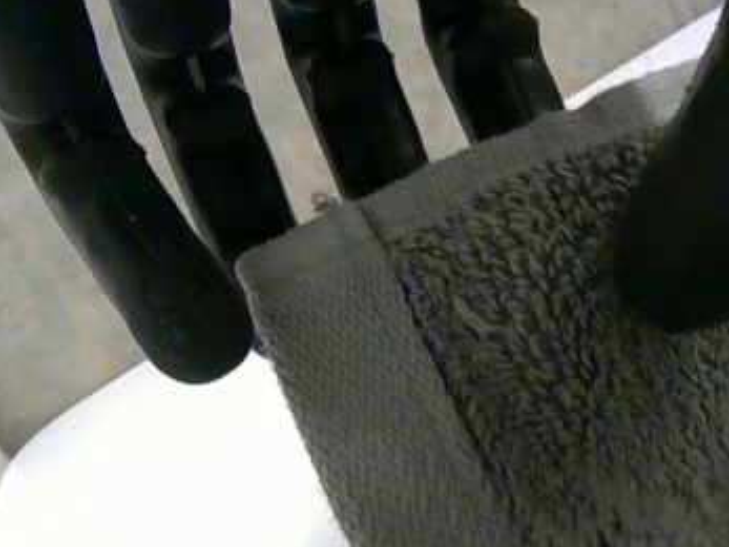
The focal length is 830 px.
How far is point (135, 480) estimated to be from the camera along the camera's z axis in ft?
1.31

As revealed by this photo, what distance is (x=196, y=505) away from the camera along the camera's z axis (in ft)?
1.12

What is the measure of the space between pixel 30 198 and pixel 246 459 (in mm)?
274

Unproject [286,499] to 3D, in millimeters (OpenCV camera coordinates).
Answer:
(-29, 85, 307)

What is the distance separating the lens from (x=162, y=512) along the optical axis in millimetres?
353

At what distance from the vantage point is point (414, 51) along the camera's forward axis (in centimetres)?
56.6

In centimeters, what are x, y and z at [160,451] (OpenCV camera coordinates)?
(-10.2, 9.0, 41.5)

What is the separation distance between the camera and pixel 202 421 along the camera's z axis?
42.1 centimetres

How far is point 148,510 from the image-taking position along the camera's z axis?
363 mm

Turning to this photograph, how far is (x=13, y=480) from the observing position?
49.9 cm

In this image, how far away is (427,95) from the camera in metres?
0.57

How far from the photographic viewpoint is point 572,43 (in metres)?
0.58

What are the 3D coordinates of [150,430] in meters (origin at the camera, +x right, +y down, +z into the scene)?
(-0.116, 0.085, 0.450)
